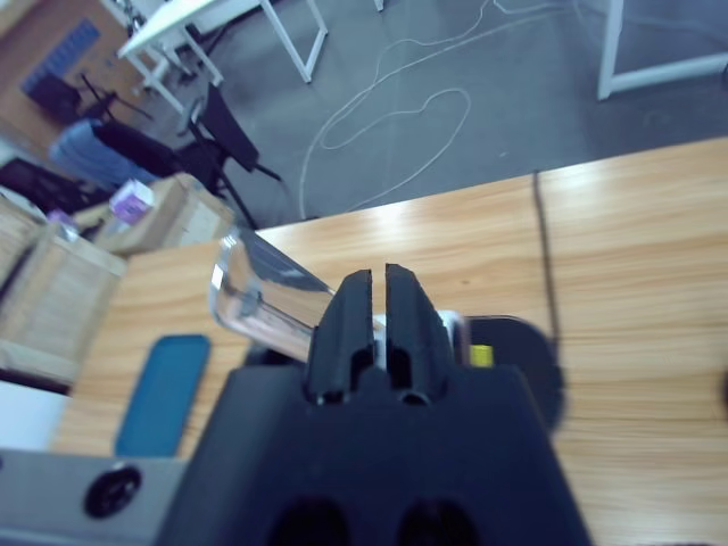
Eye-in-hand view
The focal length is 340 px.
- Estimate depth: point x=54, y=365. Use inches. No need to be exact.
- 35 inches
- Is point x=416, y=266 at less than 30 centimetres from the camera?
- No
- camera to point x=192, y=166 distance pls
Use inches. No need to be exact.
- 63 inches
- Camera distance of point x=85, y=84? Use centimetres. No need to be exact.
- 342 centimetres
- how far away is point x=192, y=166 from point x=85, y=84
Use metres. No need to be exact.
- 3.21 metres
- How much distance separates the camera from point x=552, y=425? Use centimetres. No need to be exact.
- 23 centimetres
